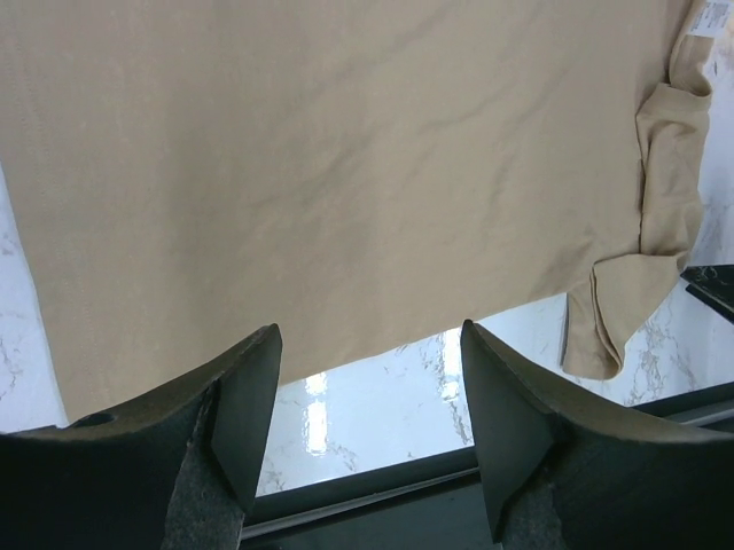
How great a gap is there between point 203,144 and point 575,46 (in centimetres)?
32.2

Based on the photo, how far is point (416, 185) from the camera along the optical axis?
13.16 inches

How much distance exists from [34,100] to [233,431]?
236mm

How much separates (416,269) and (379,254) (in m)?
0.03

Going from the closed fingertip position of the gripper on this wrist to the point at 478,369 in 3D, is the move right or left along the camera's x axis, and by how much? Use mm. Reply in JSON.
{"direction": "right", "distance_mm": 31}

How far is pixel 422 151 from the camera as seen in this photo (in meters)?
0.33

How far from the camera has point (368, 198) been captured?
31.9 centimetres

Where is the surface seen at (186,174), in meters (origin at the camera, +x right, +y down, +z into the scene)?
(-0.112, -0.061, 0.268)

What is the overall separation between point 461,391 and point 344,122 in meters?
0.23

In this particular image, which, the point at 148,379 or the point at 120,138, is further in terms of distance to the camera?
the point at 148,379

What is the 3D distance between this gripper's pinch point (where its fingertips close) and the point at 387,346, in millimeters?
194

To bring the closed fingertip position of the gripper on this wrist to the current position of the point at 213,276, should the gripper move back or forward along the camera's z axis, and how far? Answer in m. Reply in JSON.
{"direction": "forward", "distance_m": 0.132}

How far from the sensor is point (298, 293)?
306mm

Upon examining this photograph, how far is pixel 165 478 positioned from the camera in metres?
0.07

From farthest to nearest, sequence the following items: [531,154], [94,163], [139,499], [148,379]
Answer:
[531,154] > [148,379] > [94,163] > [139,499]

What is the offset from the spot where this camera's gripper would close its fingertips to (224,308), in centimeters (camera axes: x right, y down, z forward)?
(-9.3, 0.2, 13.7)

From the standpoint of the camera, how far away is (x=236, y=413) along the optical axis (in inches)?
3.99

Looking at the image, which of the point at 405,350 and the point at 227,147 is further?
the point at 405,350

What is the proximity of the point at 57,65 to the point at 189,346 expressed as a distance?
0.558ft

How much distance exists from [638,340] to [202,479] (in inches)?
19.43

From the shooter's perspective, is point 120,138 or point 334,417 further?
point 334,417

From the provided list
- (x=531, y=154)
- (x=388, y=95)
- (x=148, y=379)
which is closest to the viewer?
(x=148, y=379)

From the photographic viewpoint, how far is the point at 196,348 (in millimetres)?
282

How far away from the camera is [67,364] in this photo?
253mm

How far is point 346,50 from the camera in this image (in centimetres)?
30.1

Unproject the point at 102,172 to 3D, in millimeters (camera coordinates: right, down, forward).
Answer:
(-152, -59, 249)

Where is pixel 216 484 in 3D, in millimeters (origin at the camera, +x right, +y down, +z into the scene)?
(-31, 41, 89)
